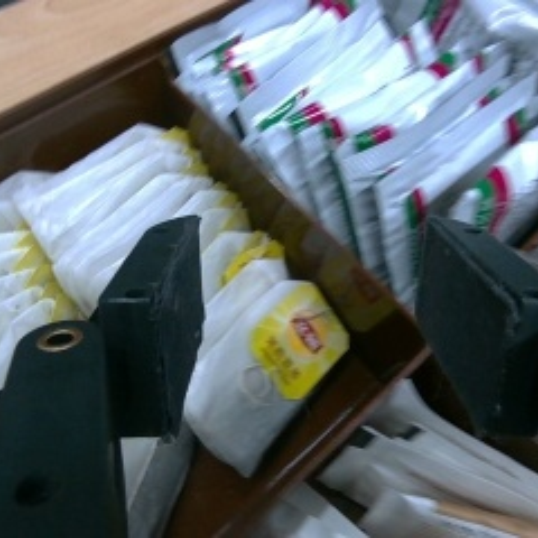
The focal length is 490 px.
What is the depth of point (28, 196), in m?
0.149
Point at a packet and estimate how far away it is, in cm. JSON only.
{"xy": [283, 346], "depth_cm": 15.3}
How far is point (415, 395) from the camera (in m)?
0.123
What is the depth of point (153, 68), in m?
0.161
